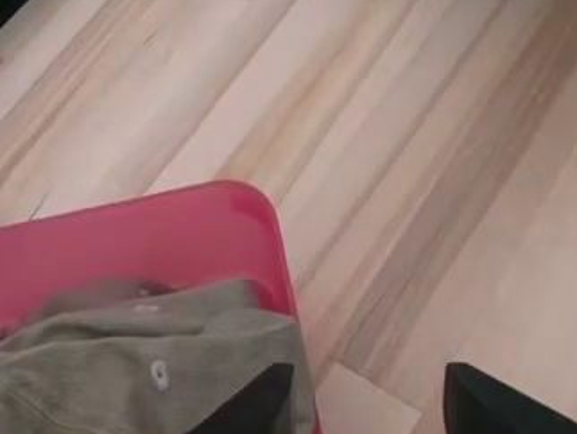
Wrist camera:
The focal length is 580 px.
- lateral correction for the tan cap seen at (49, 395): left
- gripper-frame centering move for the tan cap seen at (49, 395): left by 0.090 m, down by 0.031 m
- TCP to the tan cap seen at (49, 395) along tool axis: 0.053 m
